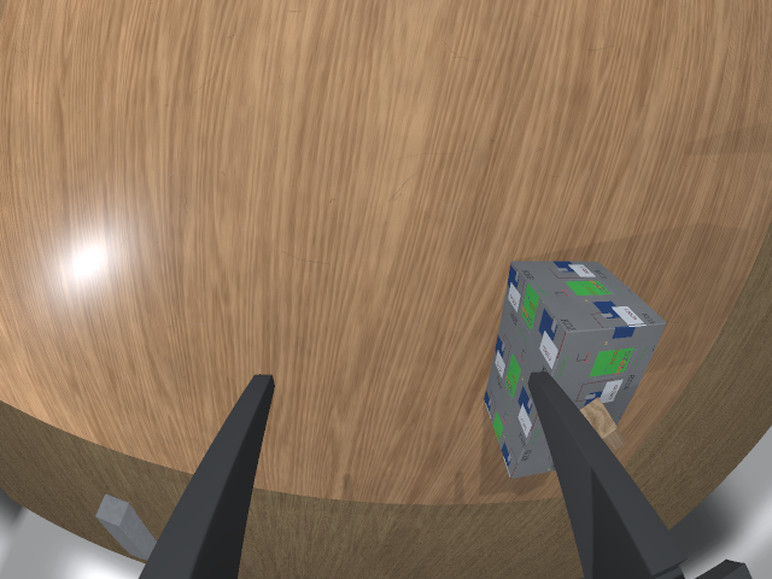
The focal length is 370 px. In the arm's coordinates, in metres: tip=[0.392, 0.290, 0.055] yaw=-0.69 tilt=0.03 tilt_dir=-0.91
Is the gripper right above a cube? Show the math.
Cube: pixel (603, 423)
Going straight down, the gripper lands at: (386, 235)
Error right in the picture ≈ 0.142 m
Error up in the picture ≈ -0.084 m
Picture right, in the arm's axes = (cos(yaw), sin(yaw)) = (cos(-0.69), sin(-0.69)) = (0.771, -0.637)
Picture up, in the arm's axes = (-sin(yaw), cos(yaw)) = (0.637, 0.771)
Move = error right × picture right + error up × picture up = 0.142 × (0.771, -0.637) + (-0.084) × (0.637, 0.771) = (0.056, -0.155) m
Target = tip + move = (0.392, 0.290) + (0.056, -0.155) = (0.448, 0.135) m
Distance to move = √(0.056² + (-0.155)²) = 0.165 m
Lined up (within 0.02 m)? 0.165 ≥ 0.02, so no
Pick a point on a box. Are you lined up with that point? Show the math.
Box: pixel (568, 343)
Going straight down, the gripper lands at: (386, 235)
Error right in the picture ≈ 0.104 m
Error up in the picture ≈ -0.029 m
Picture right, in the arm's axes = (cos(yaw), sin(yaw)) = (cos(-0.69), sin(-0.69)) = (0.771, -0.637)
Picture up, in the arm's axes = (-sin(yaw), cos(yaw)) = (0.637, 0.771)
Move = error right × picture right + error up × picture up = 0.104 × (0.771, -0.637) + (-0.029) × (0.637, 0.771) = (0.062, -0.089) m
Target = tip + move = (0.392, 0.290) + (0.062, -0.089) = (0.454, 0.201) m
Distance to move = √(0.062² + (-0.089)²) = 0.108 m
Lined up (within 0.02 m)? 0.108 ≥ 0.02, so no
